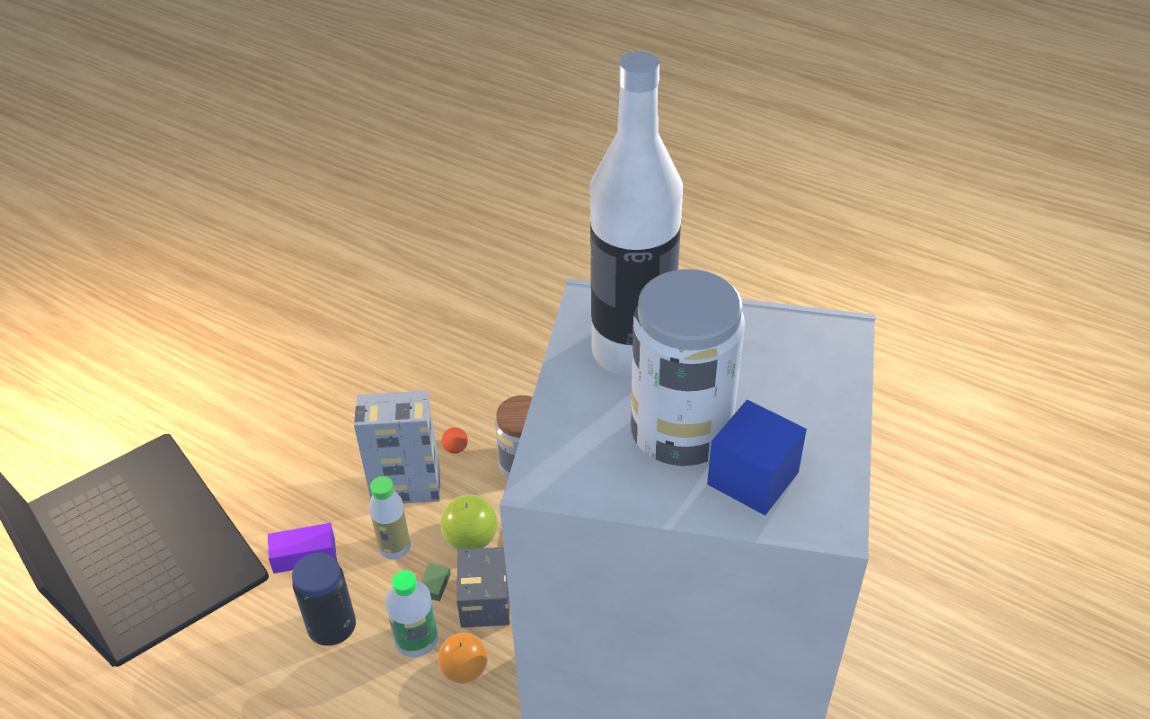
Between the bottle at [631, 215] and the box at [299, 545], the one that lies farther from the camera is the box.
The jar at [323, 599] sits 1.51 meters from the camera.
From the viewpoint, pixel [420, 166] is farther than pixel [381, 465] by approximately 0.65 meters.
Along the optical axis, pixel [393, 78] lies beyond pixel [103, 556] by 0.88 meters.
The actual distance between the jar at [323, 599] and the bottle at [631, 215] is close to 0.79 meters.
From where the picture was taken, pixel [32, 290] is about 2.10 meters away.
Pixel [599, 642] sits 1.10 meters from the camera.
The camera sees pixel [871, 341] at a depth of 1.10 meters.
